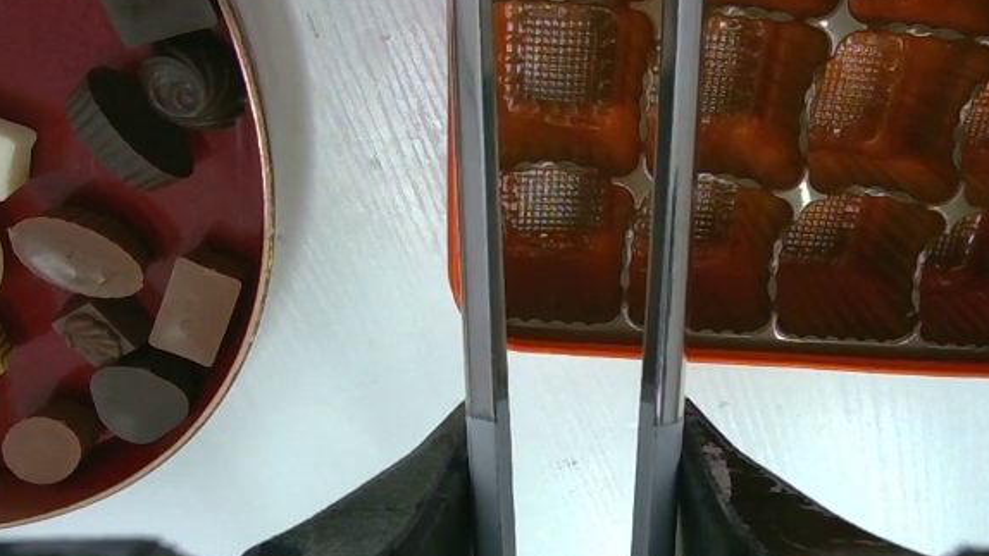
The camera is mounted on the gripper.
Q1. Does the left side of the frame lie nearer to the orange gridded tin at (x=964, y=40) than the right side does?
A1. No.

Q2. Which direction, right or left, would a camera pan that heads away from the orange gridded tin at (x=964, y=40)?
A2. Left.

